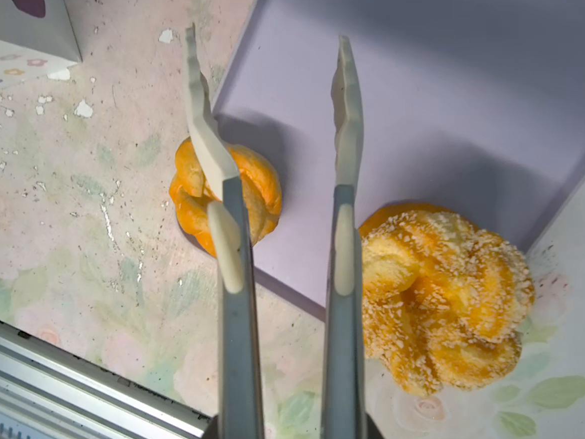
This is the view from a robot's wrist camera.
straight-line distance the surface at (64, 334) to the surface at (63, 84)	0.228 meters
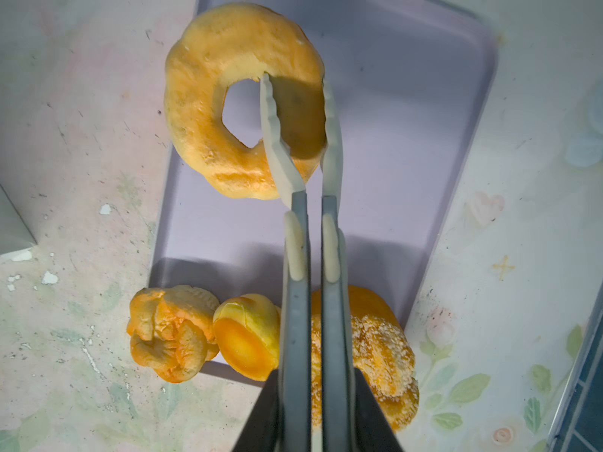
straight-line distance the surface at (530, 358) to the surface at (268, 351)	0.309 meters
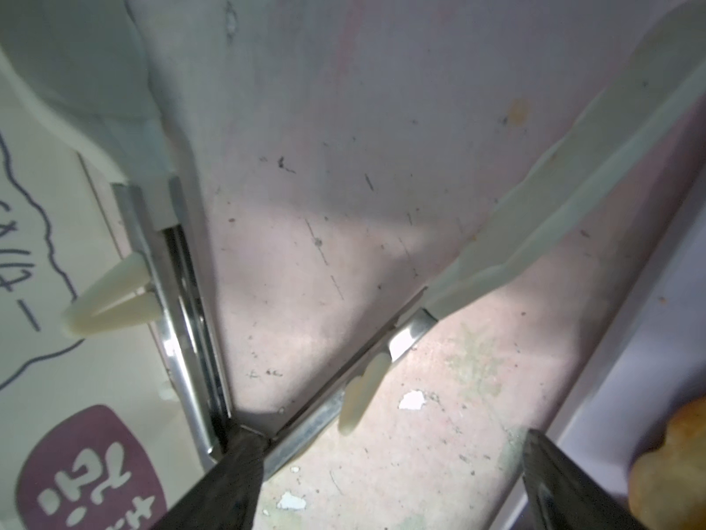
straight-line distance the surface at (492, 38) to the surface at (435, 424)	0.131 meters
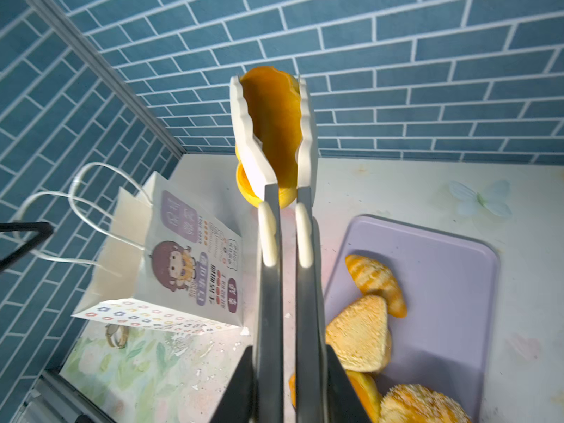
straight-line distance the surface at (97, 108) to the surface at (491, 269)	1.030 meters
